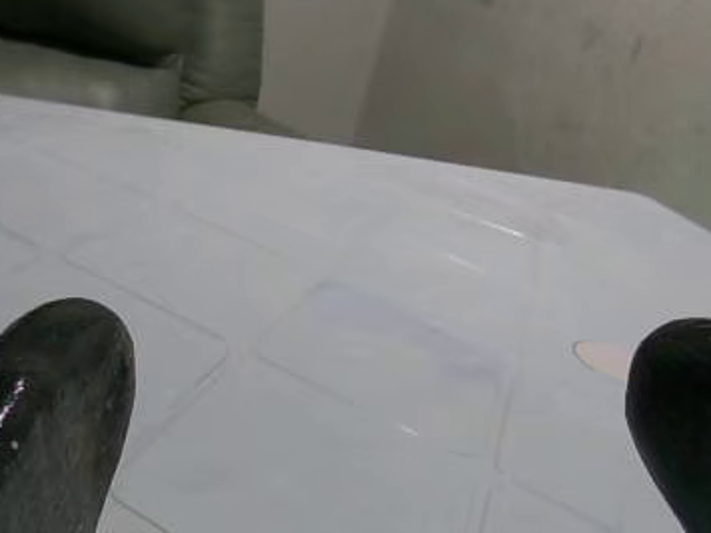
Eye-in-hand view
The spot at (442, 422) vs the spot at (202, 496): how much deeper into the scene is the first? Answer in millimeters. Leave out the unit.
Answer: 87
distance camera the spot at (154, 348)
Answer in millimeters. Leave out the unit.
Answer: 339
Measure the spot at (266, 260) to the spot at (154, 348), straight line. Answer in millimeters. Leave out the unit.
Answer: 139
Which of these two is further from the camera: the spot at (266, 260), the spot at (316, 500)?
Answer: spot at (266, 260)
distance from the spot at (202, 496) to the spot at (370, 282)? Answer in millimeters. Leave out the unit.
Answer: 235
